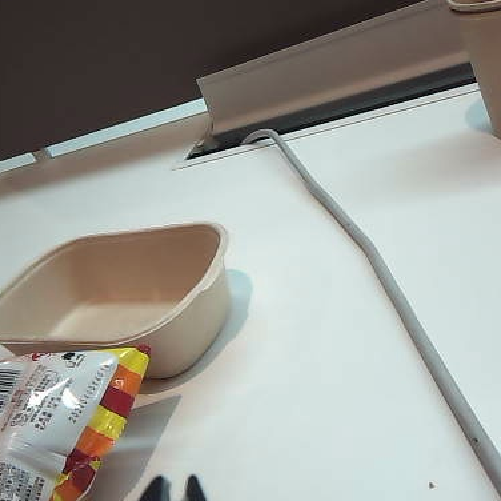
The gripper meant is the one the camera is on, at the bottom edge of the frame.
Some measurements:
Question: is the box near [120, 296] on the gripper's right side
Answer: No

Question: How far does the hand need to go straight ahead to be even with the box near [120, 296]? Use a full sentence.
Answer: The gripper's remaining advance to be level with the box near [120, 296] is 30 centimetres.

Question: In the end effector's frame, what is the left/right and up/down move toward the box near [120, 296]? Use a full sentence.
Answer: The alignment correction needed for the box near [120, 296] in the tool frame is 8 centimetres left and 18 centimetres down.

